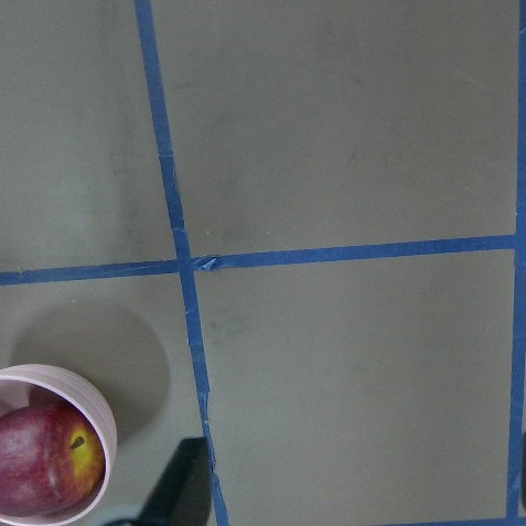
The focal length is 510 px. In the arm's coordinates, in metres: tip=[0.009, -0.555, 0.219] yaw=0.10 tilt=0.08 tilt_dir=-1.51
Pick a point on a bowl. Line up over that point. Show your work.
Bowl: pixel (4, 390)
Where the gripper would land: (344, 291)
Gap right in the image ≈ -0.249 m
Gap up in the image ≈ -0.070 m
Image right, in the arm's axes = (cos(yaw), sin(yaw)) = (cos(0.10), sin(0.10)) = (0.995, 0.100)
Image up, in the arm's axes = (-sin(yaw), cos(yaw)) = (-0.100, 0.995)
Move = gap right * image right + gap up * image up = -0.249 * (0.995, 0.100) + (-0.070) * (-0.100, 0.995) = (-0.241, -0.095) m
New position = tip + move = (0.009, -0.555) + (-0.241, -0.095) = (-0.232, -0.650) m
Length of the move = sqrt((-0.241)^2 + (-0.095)^2) = 0.259 m
Lined up already (within 0.02 m)? 0.259 >= 0.02, so no
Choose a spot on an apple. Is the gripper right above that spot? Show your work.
Apple: pixel (39, 457)
Where the gripper would land: (344, 291)
Gap right in the image ≈ -0.196 m
Gap up in the image ≈ -0.091 m
Image right, in the arm's axes = (cos(yaw), sin(yaw)) = (cos(0.10), sin(0.10)) = (0.995, 0.100)
Image up, in the arm's axes = (-sin(yaw), cos(yaw)) = (-0.100, 0.995)
Move = gap right * image right + gap up * image up = -0.196 * (0.995, 0.100) + (-0.091) * (-0.100, 0.995) = (-0.186, -0.110) m
New position = tip + move = (0.009, -0.555) + (-0.186, -0.110) = (-0.177, -0.665) m
Length of the move = sqrt((-0.186)^2 + (-0.110)^2) = 0.216 m
Lined up (within 0.02 m)? 0.216 >= 0.02, so no
